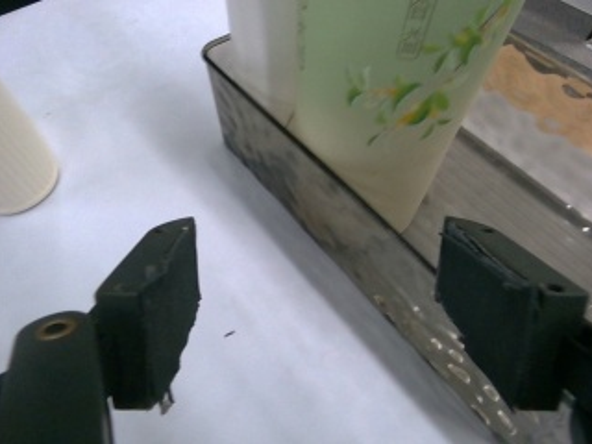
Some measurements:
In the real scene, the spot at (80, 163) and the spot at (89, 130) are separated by 32 millimeters, point to point.
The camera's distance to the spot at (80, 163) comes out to 282 millimeters.
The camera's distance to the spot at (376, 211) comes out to 173 millimeters.
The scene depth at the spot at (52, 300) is 230 millimeters.
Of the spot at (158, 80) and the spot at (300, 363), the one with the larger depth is the spot at (158, 80).
